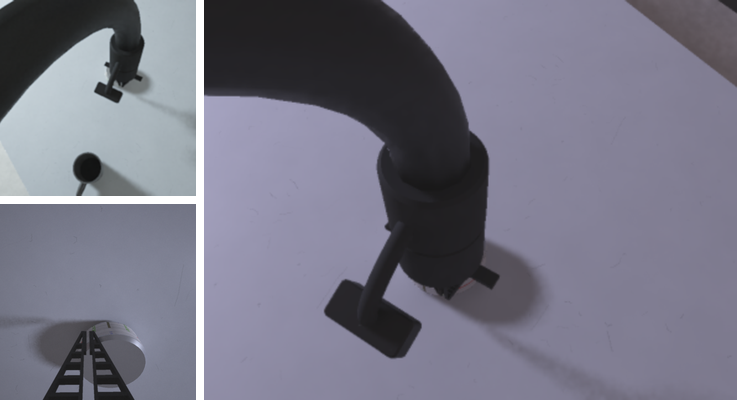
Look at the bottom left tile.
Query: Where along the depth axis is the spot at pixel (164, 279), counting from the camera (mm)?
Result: Roughly 141 millimetres.
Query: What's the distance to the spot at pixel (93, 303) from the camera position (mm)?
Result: Roughly 144 millimetres.
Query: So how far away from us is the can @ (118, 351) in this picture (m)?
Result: Roughly 0.129 metres.
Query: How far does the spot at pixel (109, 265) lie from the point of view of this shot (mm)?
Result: Roughly 129 millimetres.
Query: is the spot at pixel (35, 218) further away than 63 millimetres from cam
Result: Yes.
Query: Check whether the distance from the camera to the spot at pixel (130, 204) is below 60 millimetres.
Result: No.
